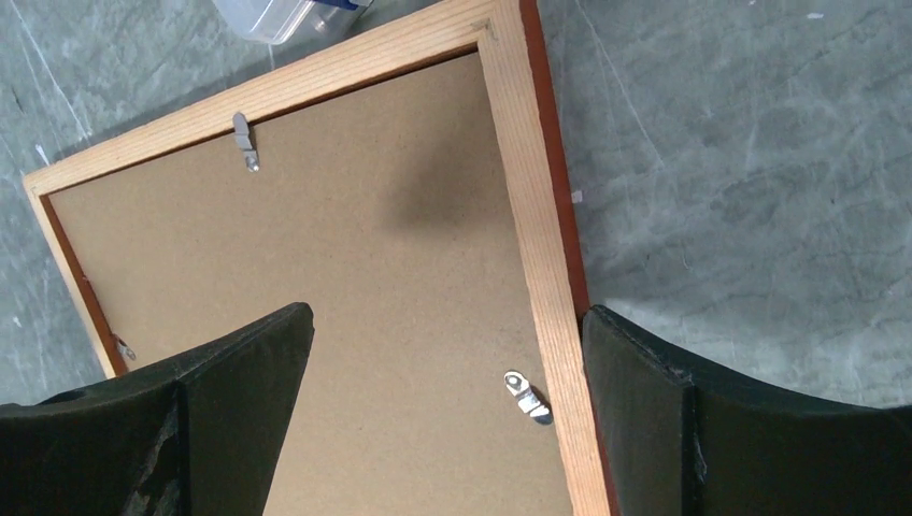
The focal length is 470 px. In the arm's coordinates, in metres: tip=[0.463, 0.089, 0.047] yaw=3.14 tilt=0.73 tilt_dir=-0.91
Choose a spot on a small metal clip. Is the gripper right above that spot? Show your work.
Small metal clip: pixel (242, 128)
Going straight down, the gripper lands at: (480, 289)
Error right in the picture ≈ -0.104 m
Error up in the picture ≈ 0.055 m
Picture right, in the arm's axes = (cos(yaw), sin(yaw)) = (cos(3.14), sin(3.14)) = (-1.000, 0.002)
Picture up, in the arm's axes = (-sin(yaw), cos(yaw)) = (-0.002, -1.000)
Move = error right · picture right + error up · picture up = -0.104 · (-1.000, 0.002) + 0.055 · (-0.002, -1.000) = (0.104, -0.055) m
New position = tip + move = (0.463, 0.089) + (0.104, -0.055) = (0.567, 0.034) m
Length of the move = √(0.104² + (-0.055)²) = 0.118 m
Lined up (within 0.02 m)? 0.118 ≥ 0.02, so no
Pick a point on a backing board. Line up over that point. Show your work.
Backing board: pixel (366, 230)
Going straight down, the gripper lands at: (480, 289)
Error right in the picture ≈ -0.049 m
Error up in the picture ≈ 0.017 m
Picture right, in the arm's axes = (cos(yaw), sin(yaw)) = (cos(3.14), sin(3.14)) = (-1.000, 0.002)
Picture up, in the arm's axes = (-sin(yaw), cos(yaw)) = (-0.002, -1.000)
Move = error right · picture right + error up · picture up = -0.049 · (-1.000, 0.002) + 0.017 · (-0.002, -1.000) = (0.049, -0.017) m
New position = tip + move = (0.463, 0.089) + (0.049, -0.017) = (0.512, 0.072) m
Length of the move = √(0.049² + (-0.017)²) = 0.052 m
Lined up to begin with (within 0.02 m)? 0.052 ≥ 0.02, so no
